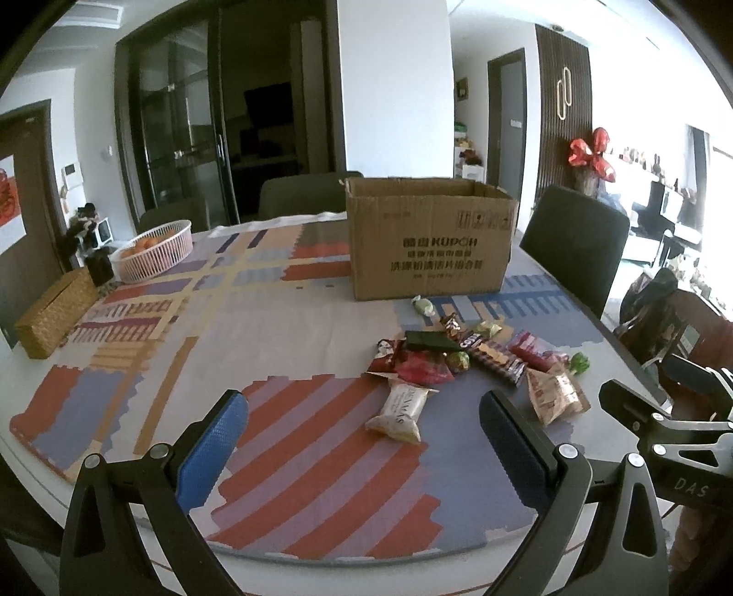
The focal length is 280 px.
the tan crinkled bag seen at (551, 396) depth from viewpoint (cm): 20.7
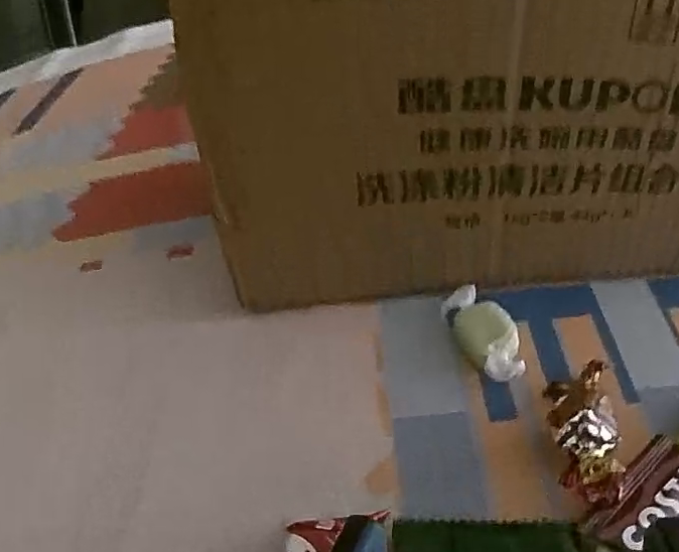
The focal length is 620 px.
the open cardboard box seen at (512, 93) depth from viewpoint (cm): 18.6
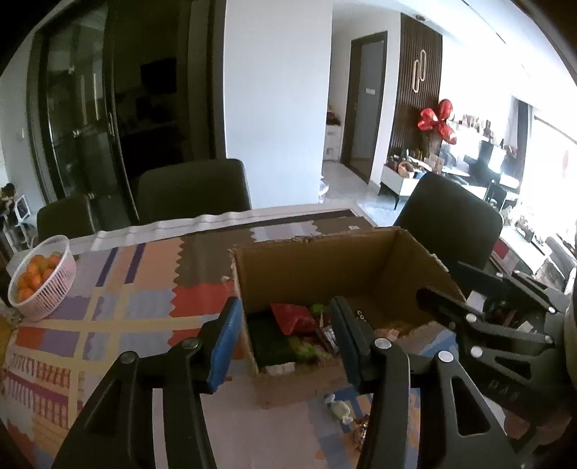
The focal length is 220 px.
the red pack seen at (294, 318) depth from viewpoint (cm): 28.3
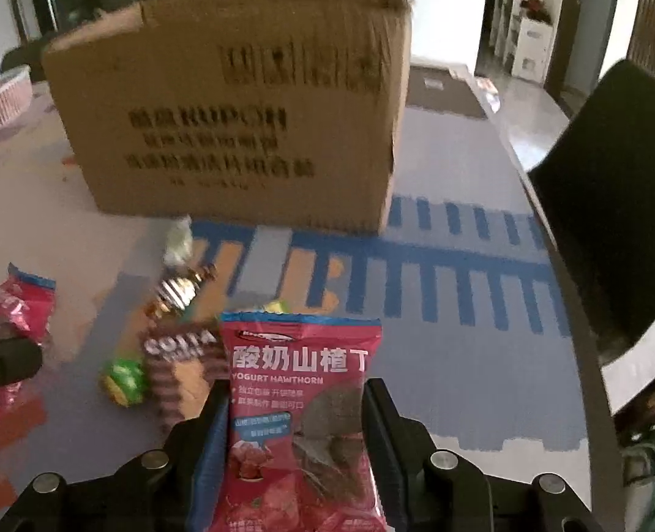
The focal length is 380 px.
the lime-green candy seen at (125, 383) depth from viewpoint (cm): 16.1
